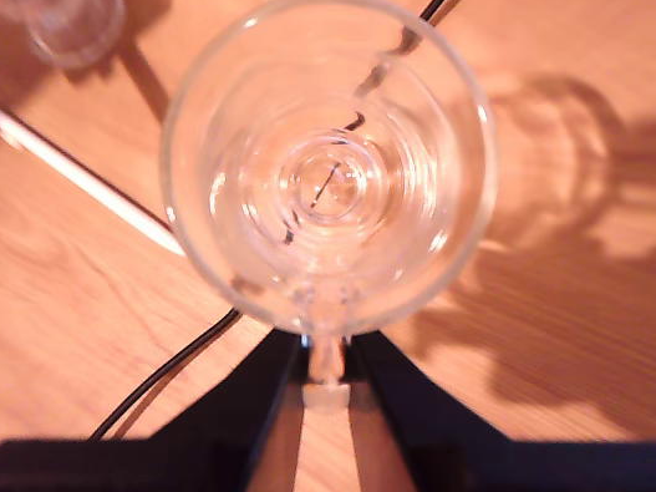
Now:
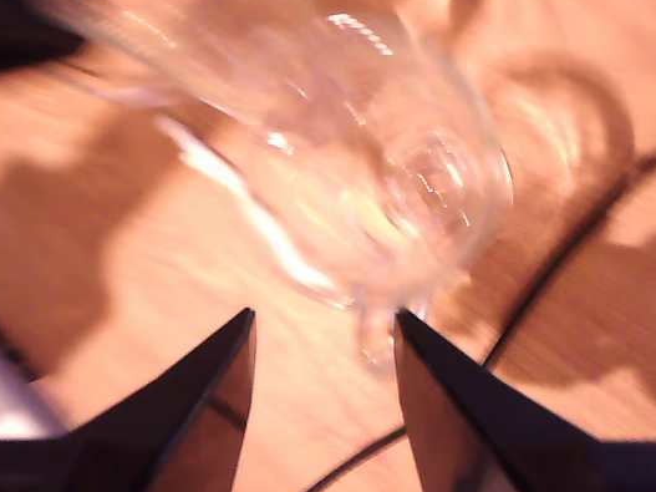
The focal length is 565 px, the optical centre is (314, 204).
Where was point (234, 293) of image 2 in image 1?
[50, 252]
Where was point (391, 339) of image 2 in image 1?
[185, 267]
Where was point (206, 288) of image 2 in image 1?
[21, 249]
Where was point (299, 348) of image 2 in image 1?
[106, 289]
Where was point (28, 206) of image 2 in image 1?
out of view
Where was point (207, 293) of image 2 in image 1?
[22, 254]
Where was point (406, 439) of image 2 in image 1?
[201, 351]
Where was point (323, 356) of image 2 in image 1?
[127, 293]
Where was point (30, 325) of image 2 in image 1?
out of view
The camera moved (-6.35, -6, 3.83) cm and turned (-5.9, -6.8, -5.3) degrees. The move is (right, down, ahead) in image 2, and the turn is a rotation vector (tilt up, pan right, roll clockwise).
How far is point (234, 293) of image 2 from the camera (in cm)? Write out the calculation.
Same point in image 1: (50, 252)
Lens distortion: small
Without the rotation = (50, 252) rotated by (5.9, 6.8, 5.3) degrees = (128, 172)
Shift in y = 172 − 293 = -121 px
Pixels from centre = 172 − 204 = -32 px
Depth = (focal length × move down − pixels from centre × move ahead) ÷ shift = (565 × (-6) − (-32) × 3.83) ÷ (-121) = (-3390 − (-122.56)) ÷ (-121) = -3267.44 ÷ (-121) = 27.0 cm
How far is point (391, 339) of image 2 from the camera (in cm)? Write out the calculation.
Same point in image 1: (185, 267)
Lens distortion: small
Without the rotation = (185, 267) rotated by (5.9, 6.8, 5.3) degrees = (252, 199)
Shift in y = 199 − 339 = -140 px
Pixels from centre = 199 − 204 = -5 px
Depth = (focal length × move down − pixels from centre × move ahead) ÷ shift = (565 × (-6) − (-5) × 3.83) ÷ (-140) = (-3390 − (-19.15)) ÷ (-140) = -3370.85 ÷ (-140) = 24.1 cm
